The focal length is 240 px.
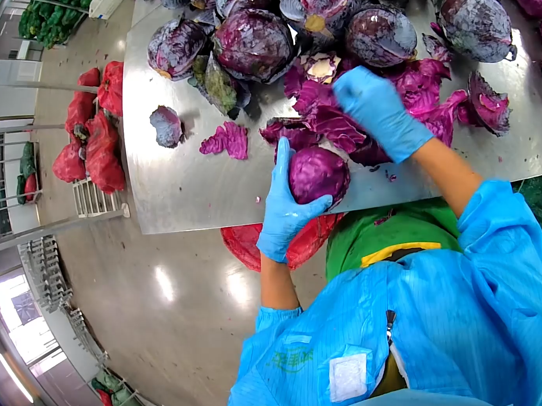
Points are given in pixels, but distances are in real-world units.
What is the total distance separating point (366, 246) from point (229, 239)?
47.2 centimetres

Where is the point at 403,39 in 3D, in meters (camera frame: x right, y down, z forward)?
(0.197, -0.254, 0.266)

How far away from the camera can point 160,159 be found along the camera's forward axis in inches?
24.04

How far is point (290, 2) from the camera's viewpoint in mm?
299

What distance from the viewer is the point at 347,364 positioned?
0.400ft

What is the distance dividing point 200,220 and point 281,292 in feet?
1.019

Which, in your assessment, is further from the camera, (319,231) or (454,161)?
(319,231)

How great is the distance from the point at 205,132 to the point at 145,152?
23.8 centimetres

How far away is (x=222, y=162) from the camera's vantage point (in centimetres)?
53.9

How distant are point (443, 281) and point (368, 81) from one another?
0.825 feet

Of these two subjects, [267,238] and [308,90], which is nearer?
[267,238]

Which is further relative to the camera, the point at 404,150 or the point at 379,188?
the point at 379,188

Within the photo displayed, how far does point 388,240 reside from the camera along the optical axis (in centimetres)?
38.3

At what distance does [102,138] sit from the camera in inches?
62.56

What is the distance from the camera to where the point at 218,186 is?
1.811 feet

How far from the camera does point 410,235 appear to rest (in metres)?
0.368

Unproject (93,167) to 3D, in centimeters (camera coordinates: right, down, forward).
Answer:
(-158.4, -27.6, 167.8)

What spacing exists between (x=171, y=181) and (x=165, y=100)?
0.224 metres

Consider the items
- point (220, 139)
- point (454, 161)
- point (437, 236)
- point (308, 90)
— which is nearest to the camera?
point (454, 161)

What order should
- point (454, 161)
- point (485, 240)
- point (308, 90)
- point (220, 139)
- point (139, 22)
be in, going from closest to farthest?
point (485, 240) → point (454, 161) → point (308, 90) → point (220, 139) → point (139, 22)

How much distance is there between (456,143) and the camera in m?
0.342

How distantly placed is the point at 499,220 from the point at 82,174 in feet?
9.428

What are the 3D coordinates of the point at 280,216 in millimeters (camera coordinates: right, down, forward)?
(14, 20, 365)
